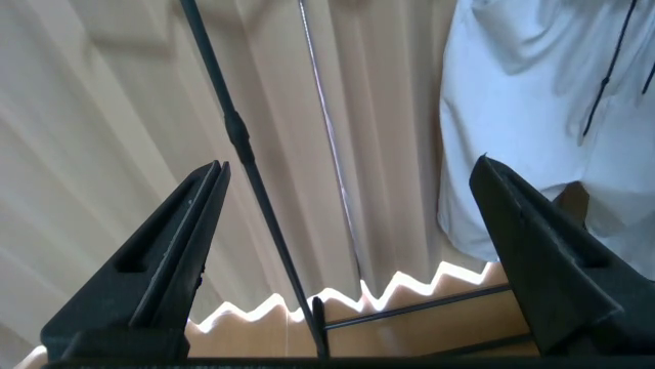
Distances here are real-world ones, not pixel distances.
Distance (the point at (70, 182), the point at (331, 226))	26.8 in.
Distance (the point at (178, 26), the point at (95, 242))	27.2 in.
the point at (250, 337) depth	48.0 in.
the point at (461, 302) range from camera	44.9 in.
